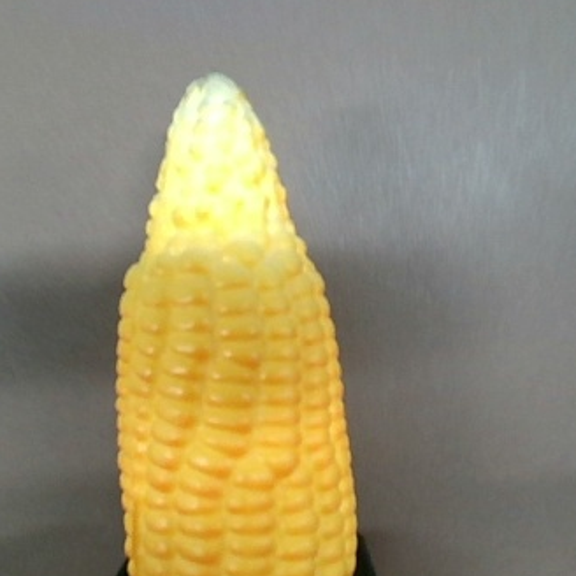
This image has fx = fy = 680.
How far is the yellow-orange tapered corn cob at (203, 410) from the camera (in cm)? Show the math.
True size: about 4.2 cm
Edge pixels: (119, 416), (343, 402)
Size in the image = sqrt((343 - 119)^2 + (416 - 402)^2) = 224 px
Distance = focal length * true size / size in the image = 680 * 4.2 / 224 = 12.8 cm
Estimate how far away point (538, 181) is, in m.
0.150
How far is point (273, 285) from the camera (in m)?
0.120
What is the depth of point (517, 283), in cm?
15.2
